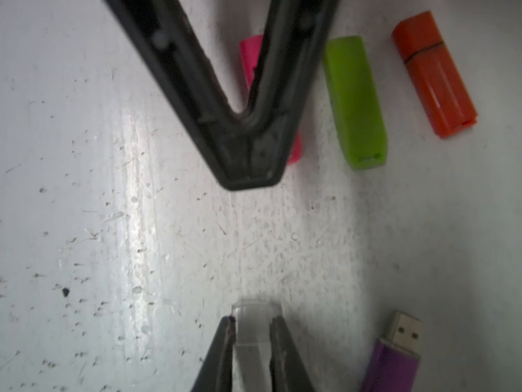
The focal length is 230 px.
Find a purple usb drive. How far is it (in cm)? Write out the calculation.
Pixel: (391, 371)
Endpoints: (372, 355), (417, 369)
Size in pixels = sqrt((417 - 372)**2 + (369 - 355)**2) = 47 px
Real size ~ 1.9 cm
Distance from the camera = focal length * real size / size in pixels = 230 * 1.9 / 47 = 9.3 cm
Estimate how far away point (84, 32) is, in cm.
11.4
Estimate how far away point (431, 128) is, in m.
0.111
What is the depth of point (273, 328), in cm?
8.5
